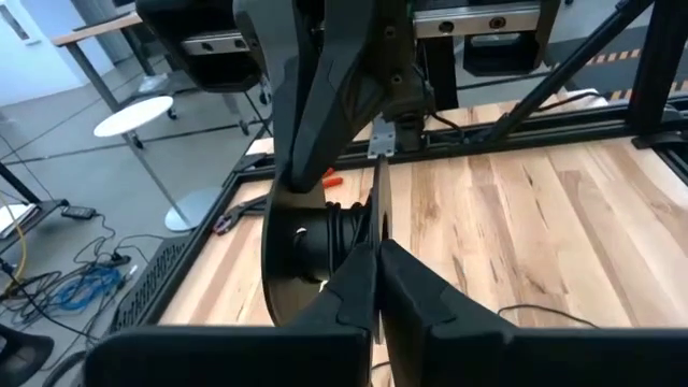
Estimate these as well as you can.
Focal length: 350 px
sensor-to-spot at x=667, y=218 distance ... 44cm
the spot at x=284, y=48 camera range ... 14cm
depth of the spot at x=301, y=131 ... 13cm
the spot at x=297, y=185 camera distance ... 13cm
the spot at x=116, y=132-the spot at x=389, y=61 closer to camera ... The spot at x=389, y=61
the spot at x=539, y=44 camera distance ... 14cm
